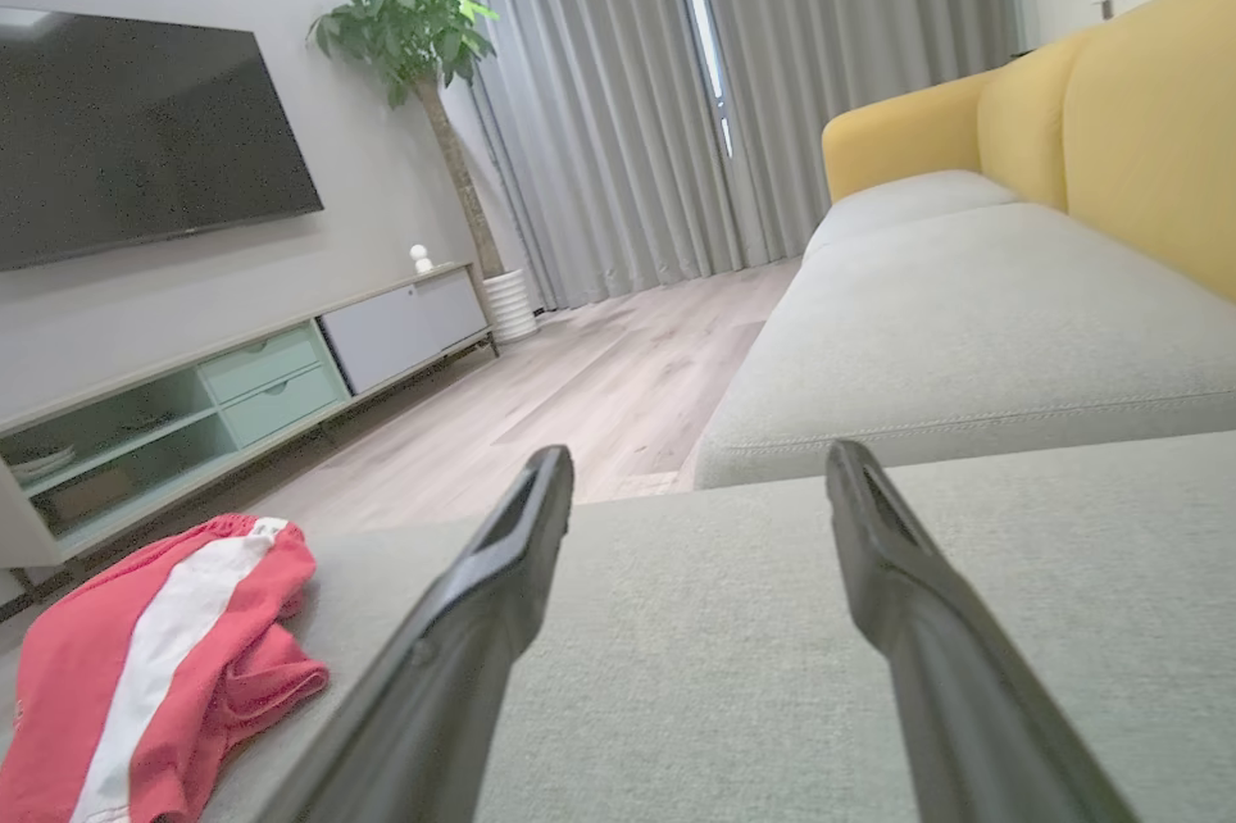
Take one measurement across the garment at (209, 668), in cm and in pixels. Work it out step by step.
Real size ~ 16.3 cm
Opposite edges: (19, 668), (325, 668)
Apparent size = 325 - 19 = 306 px
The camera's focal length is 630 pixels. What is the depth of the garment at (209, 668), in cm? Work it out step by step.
Depth = focal length * real size / apparent size = 630 * 16.3 / 306 = 33.6 cm
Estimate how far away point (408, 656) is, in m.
0.07
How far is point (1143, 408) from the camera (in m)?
0.50
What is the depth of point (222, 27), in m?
2.35
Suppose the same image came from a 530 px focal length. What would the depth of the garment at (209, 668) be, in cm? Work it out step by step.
Depth = focal length * real size / apparent size = 530 * 16.3 / 306 = 28.2 cm
